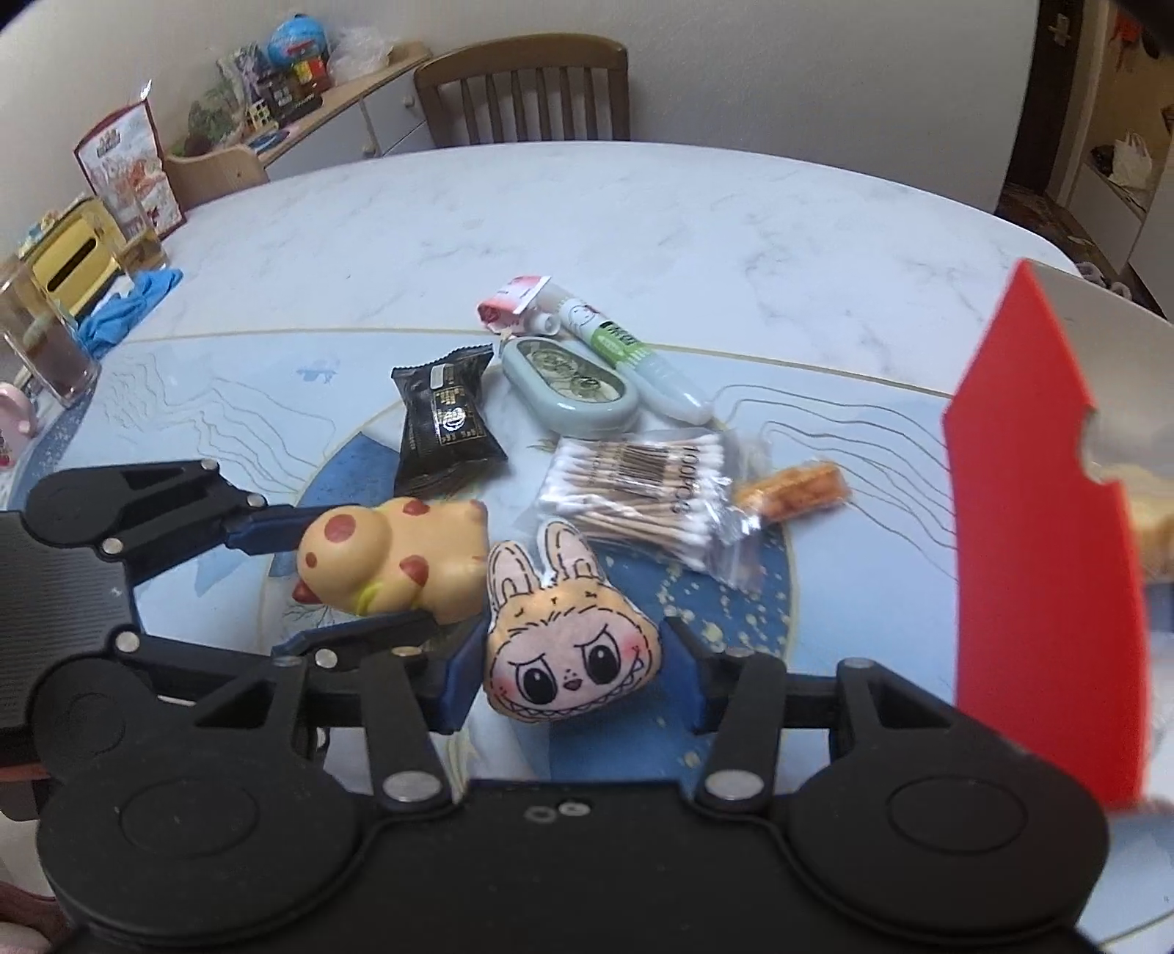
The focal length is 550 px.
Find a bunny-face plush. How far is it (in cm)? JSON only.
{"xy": [569, 646], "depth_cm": 13.3}
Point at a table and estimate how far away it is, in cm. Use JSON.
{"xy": [588, 221], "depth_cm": 37.1}
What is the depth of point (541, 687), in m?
0.13
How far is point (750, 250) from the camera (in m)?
0.33
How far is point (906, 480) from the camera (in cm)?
22.8
